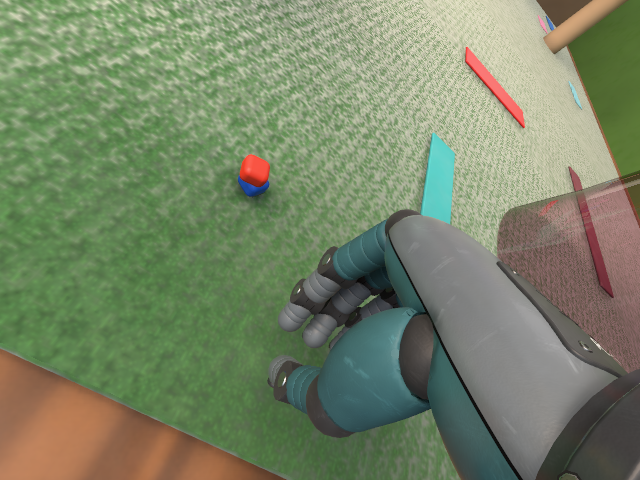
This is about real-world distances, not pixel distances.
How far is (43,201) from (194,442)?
0.157 m

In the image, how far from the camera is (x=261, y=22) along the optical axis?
39.6cm

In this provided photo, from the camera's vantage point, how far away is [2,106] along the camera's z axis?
20.8cm

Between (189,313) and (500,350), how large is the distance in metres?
0.189

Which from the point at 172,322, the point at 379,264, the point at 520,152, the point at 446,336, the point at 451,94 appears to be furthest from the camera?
the point at 520,152

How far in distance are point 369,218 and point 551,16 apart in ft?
12.388

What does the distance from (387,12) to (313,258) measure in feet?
1.790

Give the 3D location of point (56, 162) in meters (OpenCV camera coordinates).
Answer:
(-0.153, -0.045, 0.213)

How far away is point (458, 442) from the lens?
0.075 m

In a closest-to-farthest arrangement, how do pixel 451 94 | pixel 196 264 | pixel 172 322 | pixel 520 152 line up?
pixel 172 322
pixel 196 264
pixel 451 94
pixel 520 152

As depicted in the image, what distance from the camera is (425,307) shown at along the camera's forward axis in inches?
3.87

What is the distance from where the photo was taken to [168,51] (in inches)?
11.77

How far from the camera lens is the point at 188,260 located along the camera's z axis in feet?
0.778

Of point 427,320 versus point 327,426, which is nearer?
point 427,320

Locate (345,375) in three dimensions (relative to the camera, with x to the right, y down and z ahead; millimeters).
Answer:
(7, 39, 105)

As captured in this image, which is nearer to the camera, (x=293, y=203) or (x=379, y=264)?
(x=379, y=264)

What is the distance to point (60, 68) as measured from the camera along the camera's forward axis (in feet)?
0.779

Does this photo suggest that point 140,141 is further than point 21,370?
Yes

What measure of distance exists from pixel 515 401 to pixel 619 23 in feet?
12.428

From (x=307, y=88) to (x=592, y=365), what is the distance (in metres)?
0.380

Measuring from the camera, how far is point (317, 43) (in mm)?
450

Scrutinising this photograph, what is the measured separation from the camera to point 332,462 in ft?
0.790

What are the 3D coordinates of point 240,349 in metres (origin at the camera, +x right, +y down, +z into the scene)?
(-0.051, 0.070, 0.234)
